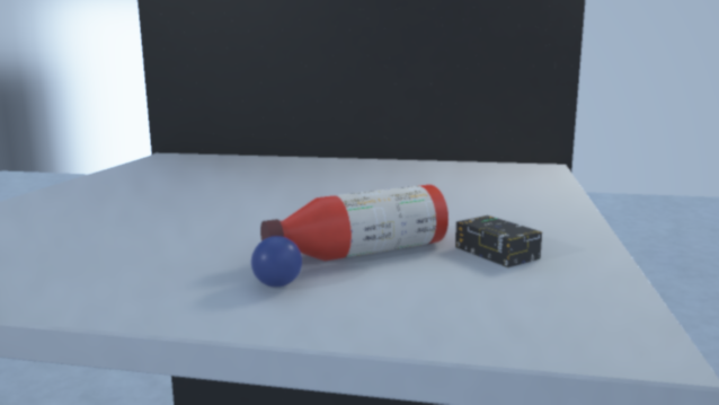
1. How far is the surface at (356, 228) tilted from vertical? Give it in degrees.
~10 degrees
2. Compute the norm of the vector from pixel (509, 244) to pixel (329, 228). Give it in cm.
~16 cm
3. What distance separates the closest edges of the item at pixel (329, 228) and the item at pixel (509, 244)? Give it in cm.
~1 cm
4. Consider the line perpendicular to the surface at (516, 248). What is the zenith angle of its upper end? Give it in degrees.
~90 degrees
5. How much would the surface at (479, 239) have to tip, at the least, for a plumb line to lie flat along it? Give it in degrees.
~0 degrees
